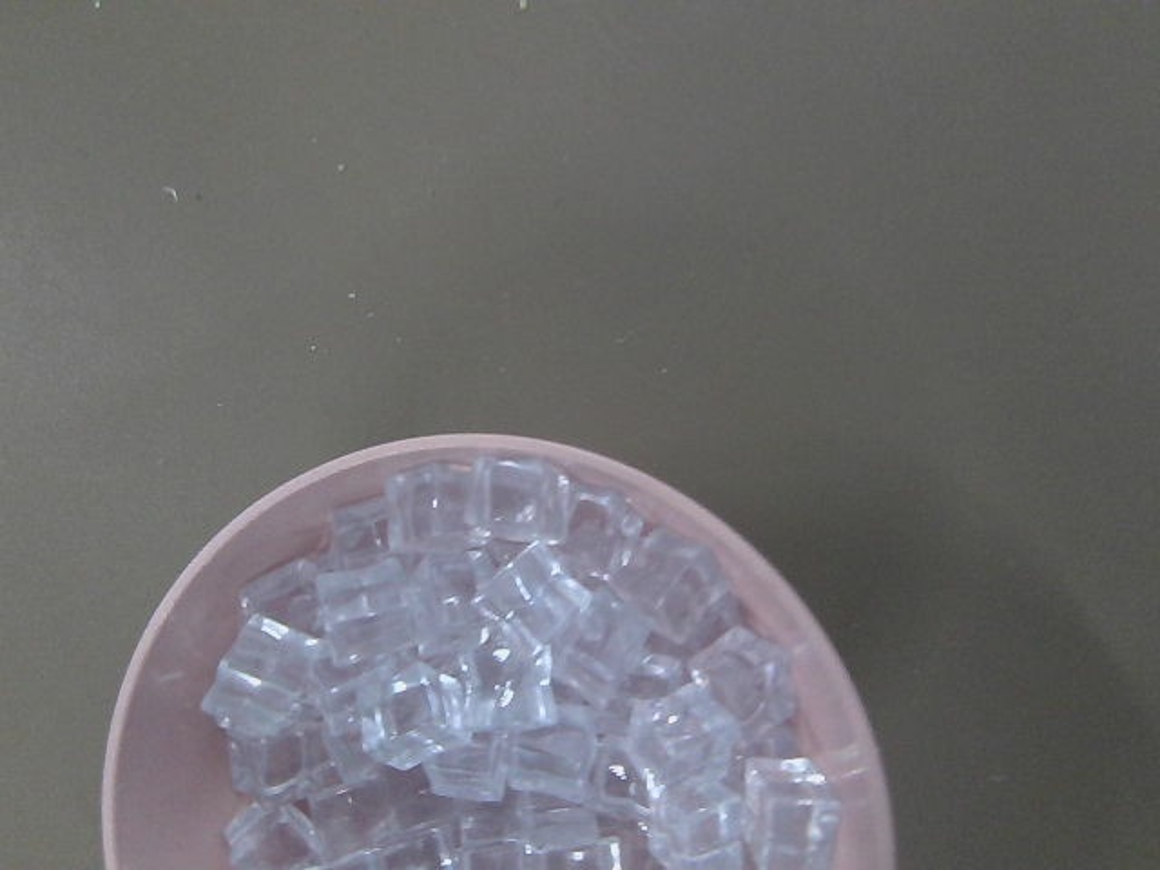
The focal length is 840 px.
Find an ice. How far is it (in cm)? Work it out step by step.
Pixel: (791, 805)
Edges: (747, 813), (840, 813)
Apparent span = 840 − 747 = 93 px
Actual span ≈ 2.5 cm
Distance from the camera = focal length × actual span / apparent span = 840 × 2.5 / 93 = 22.6 cm
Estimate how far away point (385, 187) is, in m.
0.32
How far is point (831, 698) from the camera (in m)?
0.21
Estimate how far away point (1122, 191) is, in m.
0.29
